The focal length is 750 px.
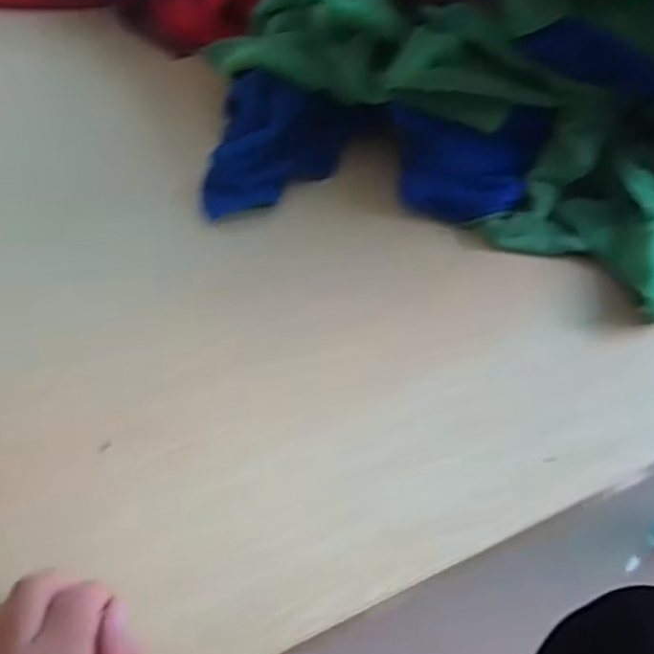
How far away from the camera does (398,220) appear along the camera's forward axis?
597 mm

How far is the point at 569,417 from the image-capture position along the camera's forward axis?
1.661 feet

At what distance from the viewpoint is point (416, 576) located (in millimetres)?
423

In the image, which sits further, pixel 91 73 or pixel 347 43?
pixel 91 73

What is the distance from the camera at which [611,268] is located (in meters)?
0.567

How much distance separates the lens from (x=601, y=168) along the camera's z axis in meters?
0.561

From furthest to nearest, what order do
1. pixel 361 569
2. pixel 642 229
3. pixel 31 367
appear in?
pixel 31 367
pixel 642 229
pixel 361 569

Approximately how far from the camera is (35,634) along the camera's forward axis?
1.115 ft

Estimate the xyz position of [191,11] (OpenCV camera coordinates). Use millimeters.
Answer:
(-130, -303, 714)

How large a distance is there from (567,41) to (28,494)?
57.8 cm

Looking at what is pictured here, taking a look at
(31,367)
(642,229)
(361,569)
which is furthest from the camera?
(31,367)

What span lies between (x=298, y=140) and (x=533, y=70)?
18.9 cm

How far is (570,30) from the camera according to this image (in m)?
0.556

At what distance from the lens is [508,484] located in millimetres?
465

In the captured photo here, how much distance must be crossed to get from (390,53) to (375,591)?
402 millimetres

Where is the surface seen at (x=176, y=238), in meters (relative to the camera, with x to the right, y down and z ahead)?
(-0.119, -0.070, 0.593)

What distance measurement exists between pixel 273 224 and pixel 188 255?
73mm

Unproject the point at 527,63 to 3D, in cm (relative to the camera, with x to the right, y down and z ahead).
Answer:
(14.9, -19.6, 56.1)

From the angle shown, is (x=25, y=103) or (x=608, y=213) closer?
(x=608, y=213)

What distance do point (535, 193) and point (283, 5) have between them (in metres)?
0.266

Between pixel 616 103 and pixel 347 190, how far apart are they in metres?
0.216

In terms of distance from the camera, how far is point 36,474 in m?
0.665

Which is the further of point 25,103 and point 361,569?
point 25,103
